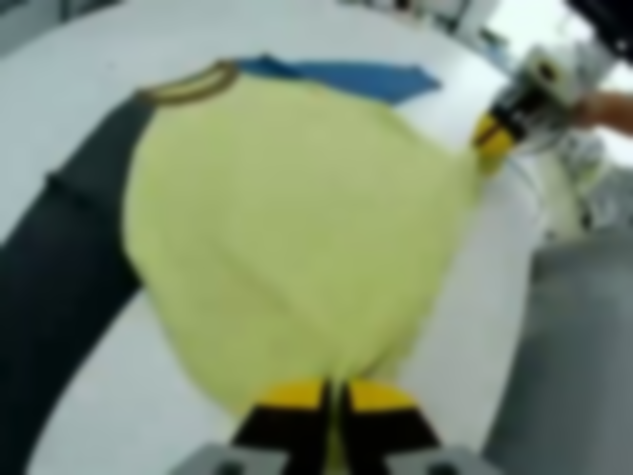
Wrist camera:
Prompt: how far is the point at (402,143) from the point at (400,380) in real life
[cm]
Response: 26.0

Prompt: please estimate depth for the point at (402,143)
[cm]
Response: 31.4

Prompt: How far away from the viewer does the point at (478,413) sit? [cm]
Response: 16.2

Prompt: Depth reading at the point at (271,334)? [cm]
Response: 15.8

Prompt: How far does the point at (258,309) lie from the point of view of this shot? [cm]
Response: 16.4

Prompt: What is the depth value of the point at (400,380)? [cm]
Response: 16.4

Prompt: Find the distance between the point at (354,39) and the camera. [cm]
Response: 53.4

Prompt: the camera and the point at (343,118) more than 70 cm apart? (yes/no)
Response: No

